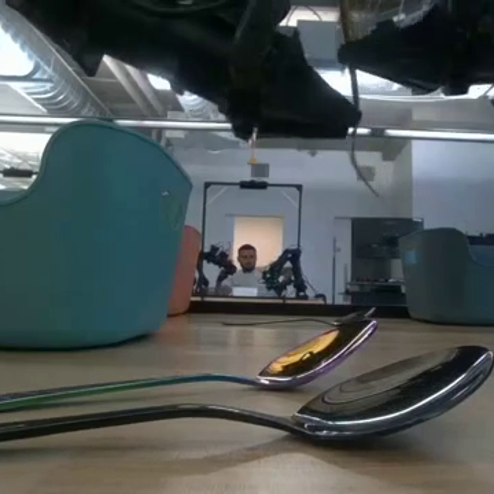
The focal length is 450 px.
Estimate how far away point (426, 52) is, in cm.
33.2
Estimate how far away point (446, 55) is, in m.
0.313
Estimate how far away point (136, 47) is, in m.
0.322
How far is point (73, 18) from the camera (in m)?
0.337
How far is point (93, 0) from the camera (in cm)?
31.2
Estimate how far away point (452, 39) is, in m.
0.311
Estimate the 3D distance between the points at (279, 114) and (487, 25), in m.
0.141
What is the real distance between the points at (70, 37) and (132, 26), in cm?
4.7
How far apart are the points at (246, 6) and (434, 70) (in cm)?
14.5
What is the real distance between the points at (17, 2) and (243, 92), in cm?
18.4
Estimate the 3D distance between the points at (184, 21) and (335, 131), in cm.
14.2
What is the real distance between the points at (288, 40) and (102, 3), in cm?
13.4
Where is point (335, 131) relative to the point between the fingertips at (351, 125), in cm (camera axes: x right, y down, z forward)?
-1.2, 0.0, 1.7
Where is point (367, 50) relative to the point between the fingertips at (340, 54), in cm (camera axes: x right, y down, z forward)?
1.9, 0.1, -0.9
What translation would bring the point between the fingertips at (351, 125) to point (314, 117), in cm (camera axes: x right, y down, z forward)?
-3.1, 0.3, -3.4
